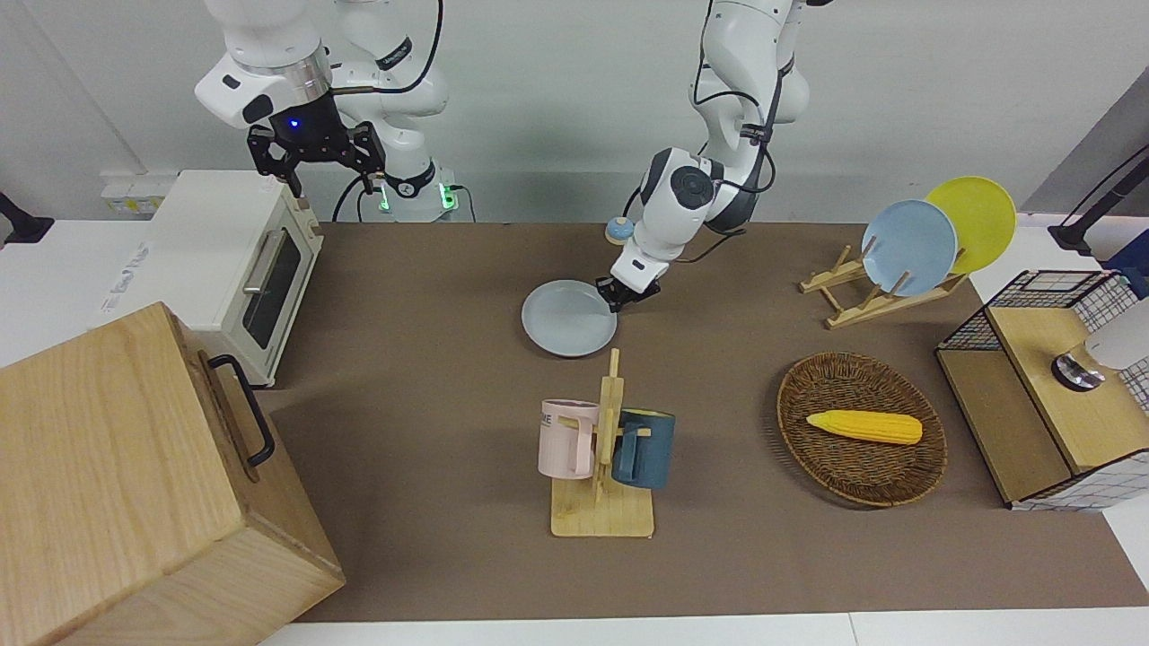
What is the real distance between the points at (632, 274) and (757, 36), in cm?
39.1
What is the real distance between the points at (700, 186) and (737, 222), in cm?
13.2
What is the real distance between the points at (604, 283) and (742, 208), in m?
0.271
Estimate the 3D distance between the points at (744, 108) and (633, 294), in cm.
36.4
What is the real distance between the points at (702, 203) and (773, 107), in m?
0.210
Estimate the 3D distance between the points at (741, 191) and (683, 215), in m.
0.140
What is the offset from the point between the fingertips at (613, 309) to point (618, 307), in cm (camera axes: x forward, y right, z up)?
-2.6, 0.7, 0.3
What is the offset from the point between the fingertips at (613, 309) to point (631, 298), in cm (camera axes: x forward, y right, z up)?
-6.3, 2.9, 1.9
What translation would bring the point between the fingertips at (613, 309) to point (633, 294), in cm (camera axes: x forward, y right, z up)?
-7.1, 3.2, 2.5
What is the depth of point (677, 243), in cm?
85.0
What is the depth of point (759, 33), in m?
0.799
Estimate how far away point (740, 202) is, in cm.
87.1
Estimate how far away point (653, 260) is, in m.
0.884
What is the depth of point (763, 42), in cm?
80.5
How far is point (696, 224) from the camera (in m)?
0.818
